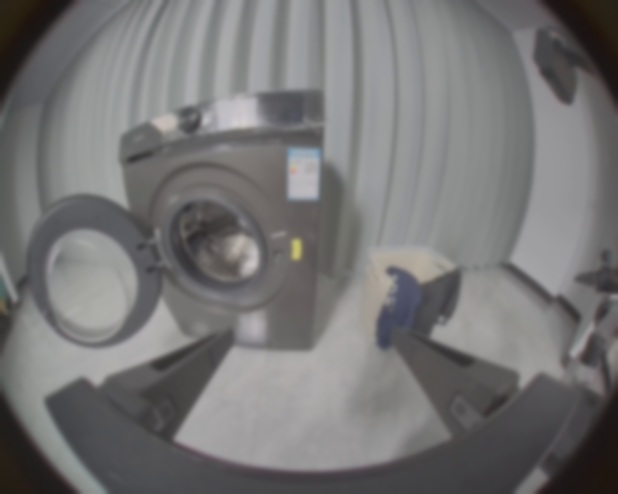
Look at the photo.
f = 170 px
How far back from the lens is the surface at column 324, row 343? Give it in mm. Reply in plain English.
664 mm, roughly.
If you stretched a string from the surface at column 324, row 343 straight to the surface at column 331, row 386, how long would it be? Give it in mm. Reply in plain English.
They're about 191 mm apart.
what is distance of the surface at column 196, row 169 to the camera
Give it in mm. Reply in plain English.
It's 327 mm away.
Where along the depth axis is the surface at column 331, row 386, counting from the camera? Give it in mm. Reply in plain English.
It's about 492 mm away.
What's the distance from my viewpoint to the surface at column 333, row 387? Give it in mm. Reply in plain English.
488 mm.
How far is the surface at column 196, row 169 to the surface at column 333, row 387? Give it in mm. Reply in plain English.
Roughly 793 mm.
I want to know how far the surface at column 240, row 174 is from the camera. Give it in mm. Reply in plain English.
The surface at column 240, row 174 sits about 336 mm away.
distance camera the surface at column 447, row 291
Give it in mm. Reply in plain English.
Estimated at 537 mm.
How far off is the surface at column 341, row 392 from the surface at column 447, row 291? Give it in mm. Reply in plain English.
roughly 556 mm
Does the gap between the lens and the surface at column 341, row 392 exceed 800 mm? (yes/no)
No
